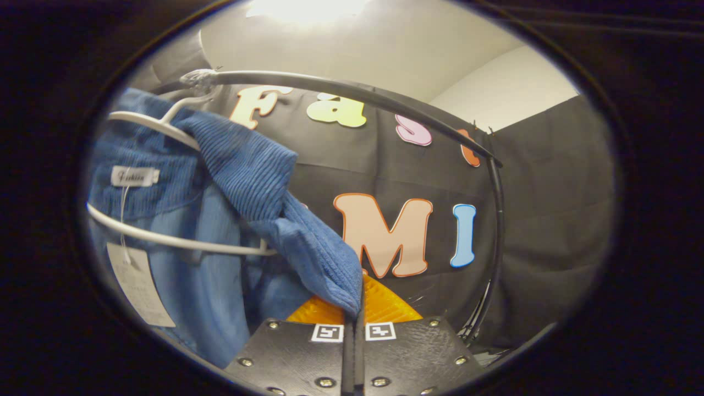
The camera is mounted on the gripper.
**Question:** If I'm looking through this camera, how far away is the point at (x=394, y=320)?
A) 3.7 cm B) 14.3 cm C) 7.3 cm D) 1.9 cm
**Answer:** C)

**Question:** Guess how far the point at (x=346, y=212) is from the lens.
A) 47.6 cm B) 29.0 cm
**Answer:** A)

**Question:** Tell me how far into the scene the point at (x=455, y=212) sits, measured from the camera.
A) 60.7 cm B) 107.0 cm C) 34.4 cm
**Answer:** A)

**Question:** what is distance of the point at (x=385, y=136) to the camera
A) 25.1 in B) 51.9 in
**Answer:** A)

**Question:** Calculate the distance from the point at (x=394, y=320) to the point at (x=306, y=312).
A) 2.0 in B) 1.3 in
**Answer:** A)

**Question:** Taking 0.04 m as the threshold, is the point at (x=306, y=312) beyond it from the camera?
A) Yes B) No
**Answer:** A)

